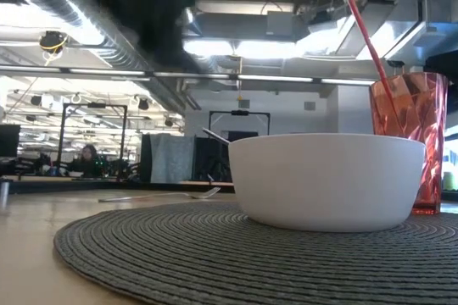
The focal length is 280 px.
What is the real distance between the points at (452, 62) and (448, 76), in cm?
2.9
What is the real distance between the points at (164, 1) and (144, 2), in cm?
7.7
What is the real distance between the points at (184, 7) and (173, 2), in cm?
2.9
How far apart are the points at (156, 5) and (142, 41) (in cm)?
9.2
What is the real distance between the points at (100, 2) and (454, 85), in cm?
54.6
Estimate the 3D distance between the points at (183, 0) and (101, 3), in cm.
10.1
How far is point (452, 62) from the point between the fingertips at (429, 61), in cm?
2.7
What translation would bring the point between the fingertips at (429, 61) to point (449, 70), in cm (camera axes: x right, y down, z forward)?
2.4, 1.5, -0.7
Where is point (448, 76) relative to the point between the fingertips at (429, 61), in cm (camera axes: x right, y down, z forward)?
3.2, 1.9, 0.9
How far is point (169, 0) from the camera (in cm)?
34.5
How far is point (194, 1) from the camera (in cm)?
39.3
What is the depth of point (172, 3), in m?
0.369
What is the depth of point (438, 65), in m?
0.382
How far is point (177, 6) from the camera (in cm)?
38.2
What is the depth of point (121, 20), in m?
0.350
